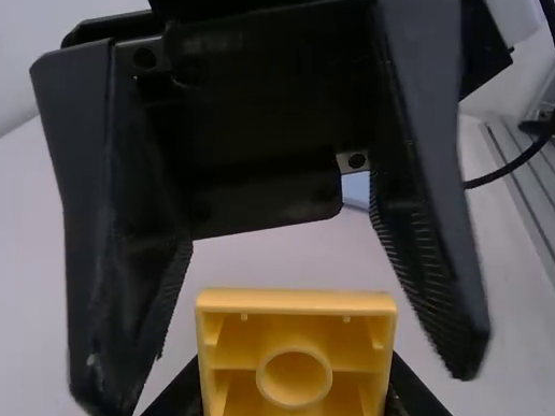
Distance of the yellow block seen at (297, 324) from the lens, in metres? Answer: 0.075 metres
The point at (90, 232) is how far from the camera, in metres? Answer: 0.073 metres
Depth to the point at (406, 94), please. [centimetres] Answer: 8.3 centimetres
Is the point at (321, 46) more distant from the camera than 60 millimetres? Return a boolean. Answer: true
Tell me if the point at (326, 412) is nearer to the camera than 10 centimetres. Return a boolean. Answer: true
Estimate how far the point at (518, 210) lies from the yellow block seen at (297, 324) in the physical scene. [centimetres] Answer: 63.1 centimetres
